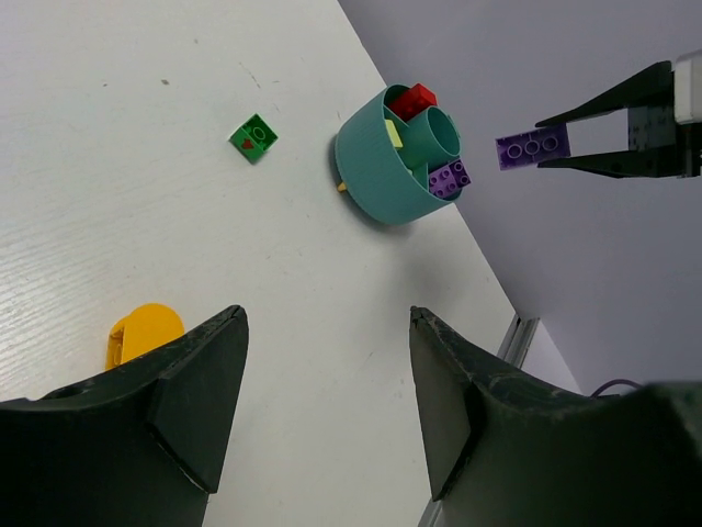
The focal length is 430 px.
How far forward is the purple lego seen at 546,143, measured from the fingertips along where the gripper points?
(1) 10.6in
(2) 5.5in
(1) 10.6in
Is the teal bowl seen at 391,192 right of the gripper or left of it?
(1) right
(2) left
(1) right
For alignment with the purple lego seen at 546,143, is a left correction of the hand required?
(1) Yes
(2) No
(2) No
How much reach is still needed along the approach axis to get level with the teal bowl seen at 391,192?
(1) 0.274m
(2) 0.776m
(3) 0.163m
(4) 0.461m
(1) 0.274m
